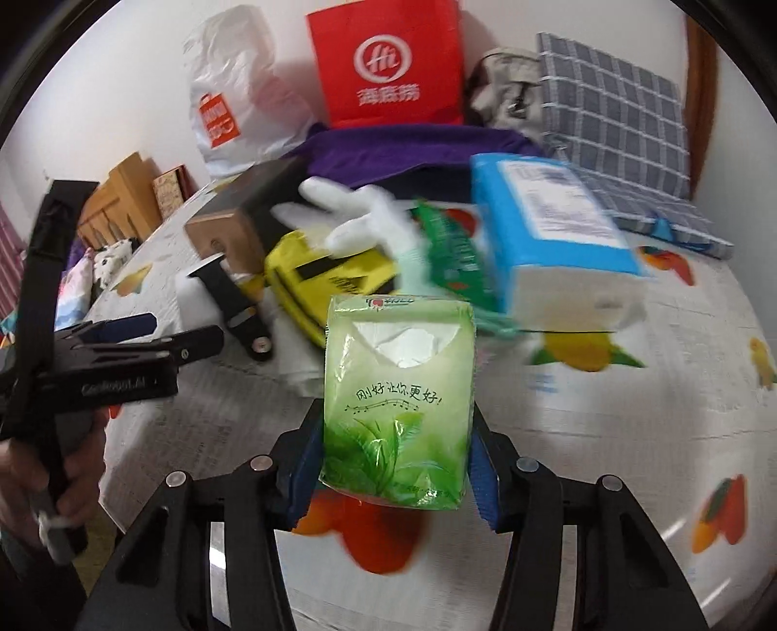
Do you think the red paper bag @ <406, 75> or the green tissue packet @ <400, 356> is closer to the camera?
Closer: the green tissue packet
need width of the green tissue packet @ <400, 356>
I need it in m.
I'd say 0.051 meters.
